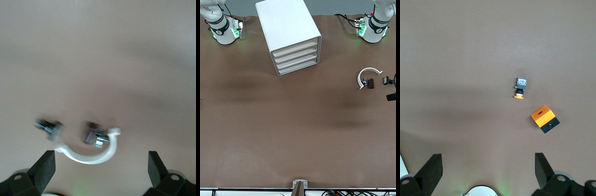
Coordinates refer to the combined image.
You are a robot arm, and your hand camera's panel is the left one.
- How far off is the spot at pixel (30, 183) from whoever took this picture?
- approx. 10.2 cm
- how far is the spot at pixel (150, 104) from the spot at pixel (132, 25) in real life
- approx. 20.1 cm
- Could you estimate how far the spot at pixel (123, 79) is from the camera?
- approx. 39.1 cm
- Do you think the spot at pixel (150, 104) or the spot at pixel (132, 25) is closer to the camera?
- the spot at pixel (132, 25)
- How far is the spot at pixel (8, 18) from where the picture was taken?
- approx. 35.5 cm
